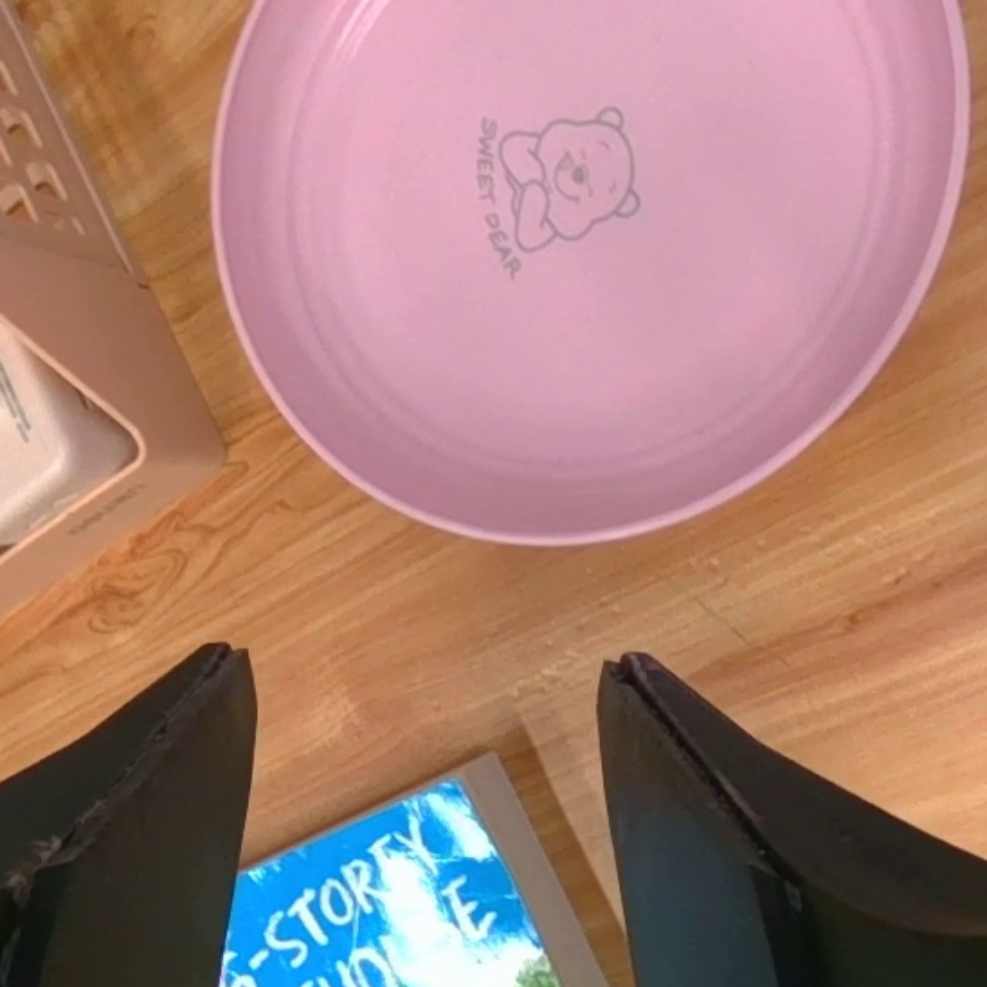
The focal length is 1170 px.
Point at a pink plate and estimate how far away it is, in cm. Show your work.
Pixel: (582, 191)
Edges: (215, 217), (951, 217)
Size in pixels = 951 - 215 = 736 px
Real size ≈ 18.8 cm
Depth = focal length × real size / size in pixels = 1170 × 18.8 / 736 = 29.9 cm
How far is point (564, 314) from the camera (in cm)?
30.7
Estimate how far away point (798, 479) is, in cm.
29.7
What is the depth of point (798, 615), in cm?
29.8
